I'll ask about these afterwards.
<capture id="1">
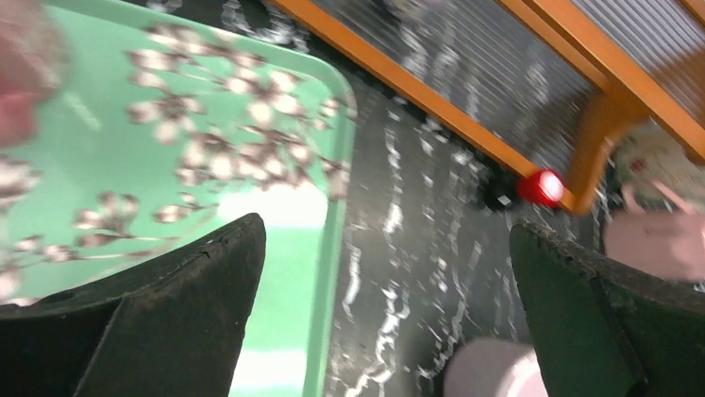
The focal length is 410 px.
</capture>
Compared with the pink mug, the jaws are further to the left in the image.
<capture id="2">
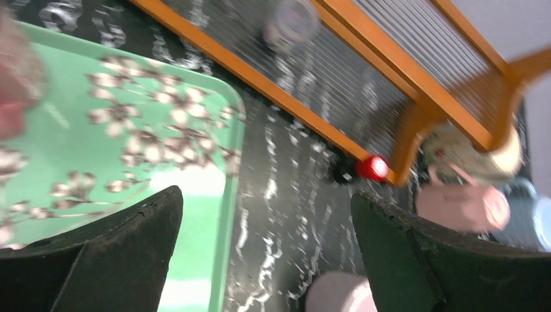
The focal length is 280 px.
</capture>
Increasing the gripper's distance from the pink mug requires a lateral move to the left.
